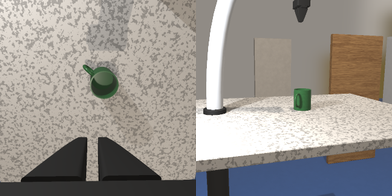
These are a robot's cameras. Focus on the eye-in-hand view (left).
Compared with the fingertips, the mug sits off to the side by 3.0 cm right.
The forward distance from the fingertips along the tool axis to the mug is 36.5 cm.
